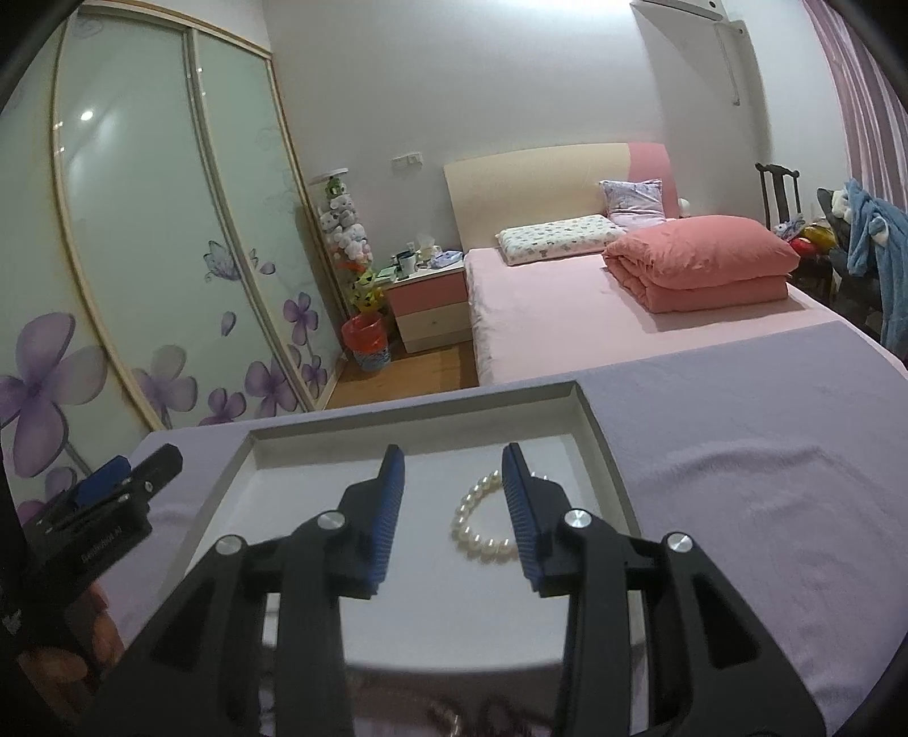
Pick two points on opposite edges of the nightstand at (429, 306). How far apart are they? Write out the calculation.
Real span ≈ 45.7 cm
Edges: (421, 269), (438, 346)
Span in pixels = sqrt((438 - 421)^2 + (346 - 269)^2) = 79 px
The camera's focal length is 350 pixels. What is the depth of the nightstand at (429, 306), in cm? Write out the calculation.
Depth = focal length * real span / span in pixels = 350 * 45.7 / 79 = 202.5 cm
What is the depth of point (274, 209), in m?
1.537
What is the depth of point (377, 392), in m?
1.806
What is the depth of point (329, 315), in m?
2.063
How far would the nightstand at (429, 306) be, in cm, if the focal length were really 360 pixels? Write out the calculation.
Depth = focal length * real span / span in pixels = 360 * 45.7 / 79 = 208.3 cm
